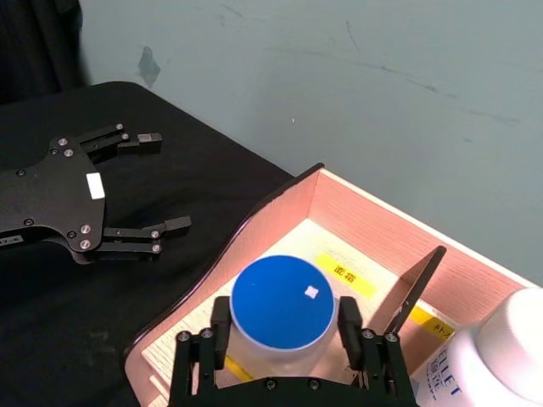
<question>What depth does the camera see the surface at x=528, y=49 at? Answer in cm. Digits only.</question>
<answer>26.5</answer>
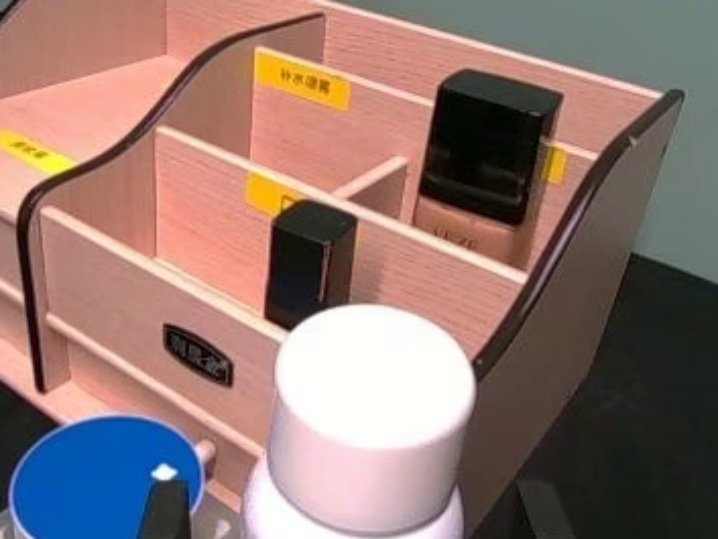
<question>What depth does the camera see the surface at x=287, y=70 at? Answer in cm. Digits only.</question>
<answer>33.8</answer>
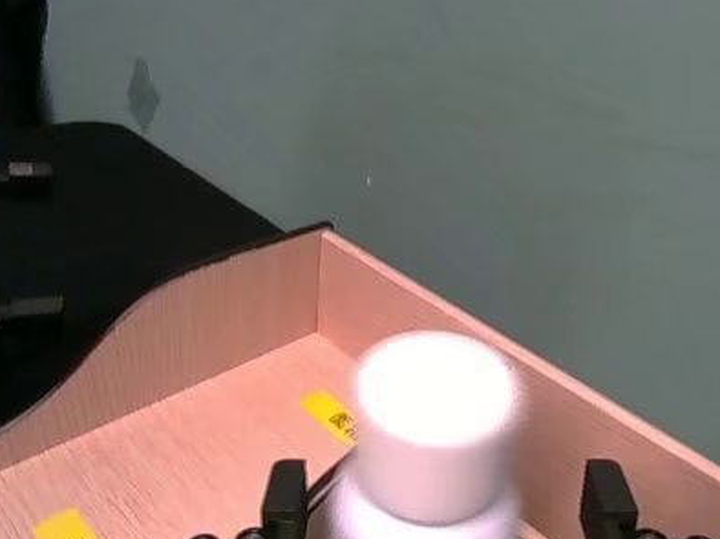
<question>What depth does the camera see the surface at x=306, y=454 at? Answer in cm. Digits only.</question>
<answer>27.6</answer>
